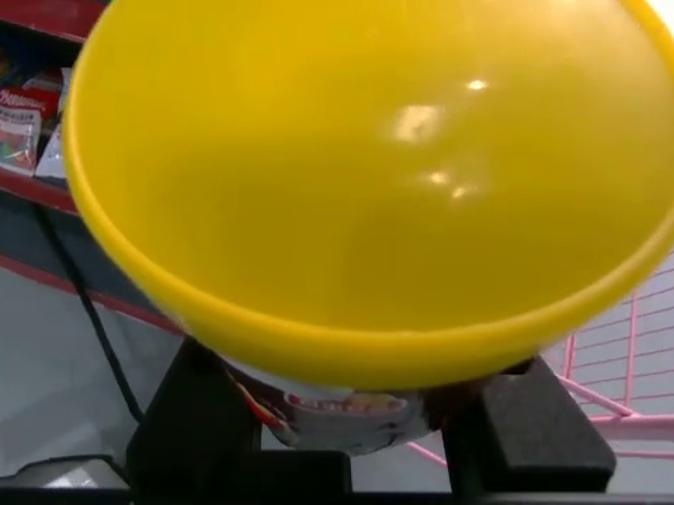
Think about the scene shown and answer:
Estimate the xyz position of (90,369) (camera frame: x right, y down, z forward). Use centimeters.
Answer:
(-62.4, 29.7, 112.5)

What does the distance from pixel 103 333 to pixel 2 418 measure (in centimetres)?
29.6

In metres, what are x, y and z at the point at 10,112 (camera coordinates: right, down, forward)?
(-0.602, -0.258, 0.808)

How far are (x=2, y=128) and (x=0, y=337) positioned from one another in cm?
61.2

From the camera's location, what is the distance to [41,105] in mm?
809

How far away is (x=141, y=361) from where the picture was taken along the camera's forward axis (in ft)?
3.76

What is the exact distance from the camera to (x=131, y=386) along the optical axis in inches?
44.22

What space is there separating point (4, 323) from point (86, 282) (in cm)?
26.1

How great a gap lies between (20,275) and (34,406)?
1.174 feet

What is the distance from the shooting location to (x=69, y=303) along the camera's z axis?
118.5cm

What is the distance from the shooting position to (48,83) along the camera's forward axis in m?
0.86

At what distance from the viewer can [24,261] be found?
1.14m

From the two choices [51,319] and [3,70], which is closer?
[3,70]

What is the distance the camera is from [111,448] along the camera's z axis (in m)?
1.06

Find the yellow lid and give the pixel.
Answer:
(377, 167)

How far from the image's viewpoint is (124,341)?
116.0cm
